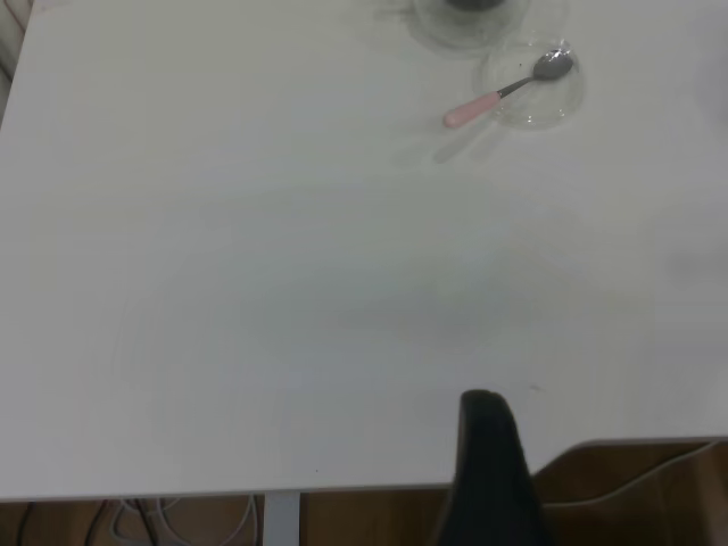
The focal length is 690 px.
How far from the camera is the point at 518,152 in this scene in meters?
0.551

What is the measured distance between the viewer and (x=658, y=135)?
55.4 cm

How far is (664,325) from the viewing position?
487mm

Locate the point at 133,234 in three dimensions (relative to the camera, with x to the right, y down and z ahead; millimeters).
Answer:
(-180, -35, 529)

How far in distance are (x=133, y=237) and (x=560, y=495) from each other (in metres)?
0.919

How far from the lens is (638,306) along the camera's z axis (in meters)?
0.493

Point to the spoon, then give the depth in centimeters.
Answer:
[489, 102], 56.5 centimeters

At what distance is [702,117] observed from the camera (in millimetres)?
560

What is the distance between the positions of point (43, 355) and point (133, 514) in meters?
0.812

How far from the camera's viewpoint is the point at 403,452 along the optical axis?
0.455 m

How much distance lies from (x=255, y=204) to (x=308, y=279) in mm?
78

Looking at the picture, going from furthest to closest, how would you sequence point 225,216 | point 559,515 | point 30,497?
point 559,515, point 225,216, point 30,497

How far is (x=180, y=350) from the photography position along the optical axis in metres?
0.488

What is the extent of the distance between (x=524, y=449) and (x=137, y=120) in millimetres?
397

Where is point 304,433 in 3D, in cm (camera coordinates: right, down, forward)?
(-4.5, 10.1, 46.2)

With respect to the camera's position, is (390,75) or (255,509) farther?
(255,509)

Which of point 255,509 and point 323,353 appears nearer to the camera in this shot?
point 323,353

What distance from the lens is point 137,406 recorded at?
1.550 ft
